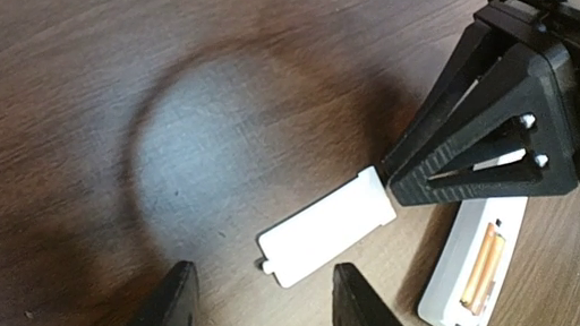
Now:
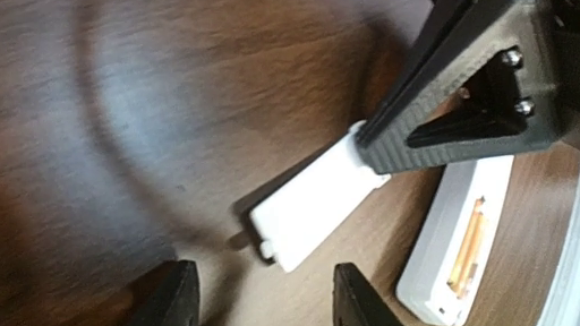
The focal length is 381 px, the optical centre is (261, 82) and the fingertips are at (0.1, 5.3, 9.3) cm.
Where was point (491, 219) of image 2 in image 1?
[508, 239]
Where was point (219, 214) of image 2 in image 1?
[251, 250]
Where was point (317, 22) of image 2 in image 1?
[331, 84]
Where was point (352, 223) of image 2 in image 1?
[370, 251]
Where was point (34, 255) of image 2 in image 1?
[113, 289]
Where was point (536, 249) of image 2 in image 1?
[577, 256]
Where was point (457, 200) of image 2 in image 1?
[470, 226]
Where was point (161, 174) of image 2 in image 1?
[206, 226]
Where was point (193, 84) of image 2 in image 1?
[227, 154]
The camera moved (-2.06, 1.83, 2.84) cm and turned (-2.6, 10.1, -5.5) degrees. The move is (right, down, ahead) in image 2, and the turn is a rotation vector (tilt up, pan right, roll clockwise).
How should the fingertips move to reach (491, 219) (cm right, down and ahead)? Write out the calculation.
In image 1: (508, 239)
Lens distortion: too large to triangulate
Depth: about 15.5 cm
Right of the camera: about 11.2 cm
Down from the camera: about 6.7 cm
Offset = (right, down, depth) - fingertips = (11.2, 6.7, 15.5) - (0.1, 5.3, 9.3) = (11.1, 1.4, 6.2) cm
Is that point where the fingertips would close? no
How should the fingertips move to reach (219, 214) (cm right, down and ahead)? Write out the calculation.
In image 1: (251, 250)
Lens distortion: large, but it has little effect on this depth
Corrected for the turn = (251, 250) rotated by (2.6, -10.1, 5.5) degrees = (168, 228)
Shift in x = 168 - 219 = -51 px
Pixels from centre = 168 - 261 = -93 px
Depth = (focal length * move right - pixels from centre * move ahead) / shift = (381 * (-2.06) - (-93) * 2.84) / (-51) = (-784.86 - (-264.12)) / (-51) = -520.74 / (-51) = 10.2 cm
Right of the camera: about -1.2 cm
Down from the camera: about 3.7 cm
Offset = (right, down, depth) - fingertips = (-1.2, 3.7, 10.2) - (0.1, 5.3, 9.3) = (-1.3, -1.6, 0.9) cm
Is that point where the fingertips would close? maybe
